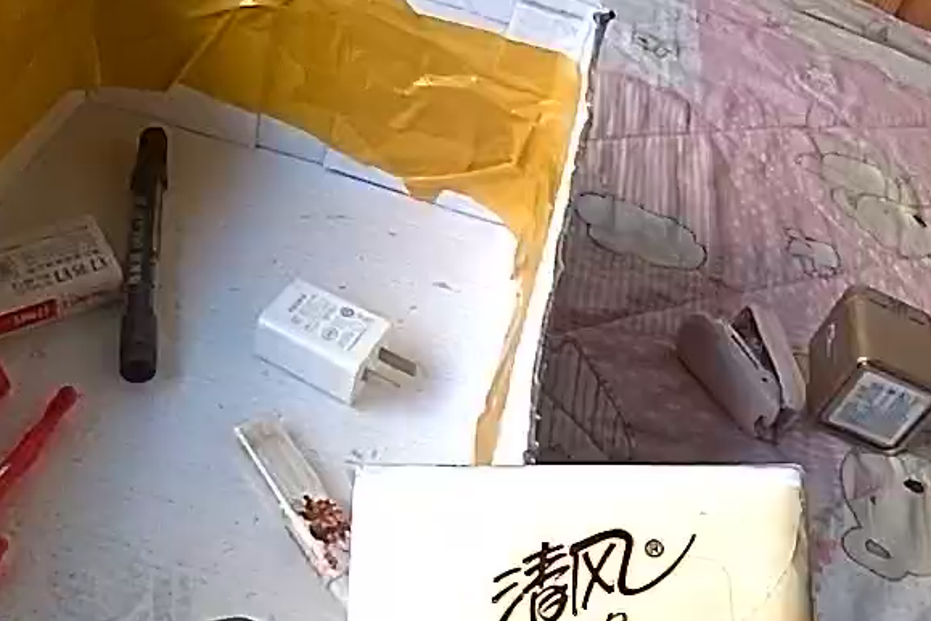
**Question:** Scanning the photo from top to bottom, do you reach the stapler at column 737, row 372 after the marker at column 142, row 254? Return JSON.
**Answer:** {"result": "yes"}

**Question:** To widen the gap between the marker at column 142, row 254 and the stapler at column 737, row 372 by nudging only the stapler at column 737, row 372, which side of the stapler at column 737, row 372 do you touch, right or left, in the camera's view? Return JSON.
**Answer:** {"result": "left"}

**Question:** After a horizontal flip of the picture, which one should I tell a viewer is the rightmost, the marker at column 142, row 254 or the stapler at column 737, row 372? Return JSON.
**Answer:** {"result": "the marker"}

